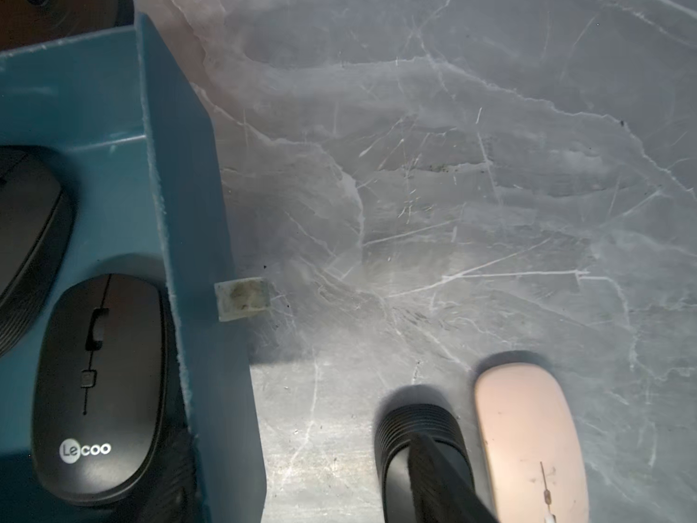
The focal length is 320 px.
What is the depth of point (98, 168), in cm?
16.4
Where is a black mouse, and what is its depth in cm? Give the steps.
Pixel: (101, 365)
Opposite edges: (35, 383), (163, 395)
Apparent size = sqrt((163 - 35)^2 + (395 - 383)^2) = 129 px
Physical size: about 5.2 cm
Distance = focal length * physical size / apparent size = 320 * 5.2 / 129 = 12.9 cm
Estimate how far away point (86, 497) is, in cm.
12.3
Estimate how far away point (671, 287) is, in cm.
21.7
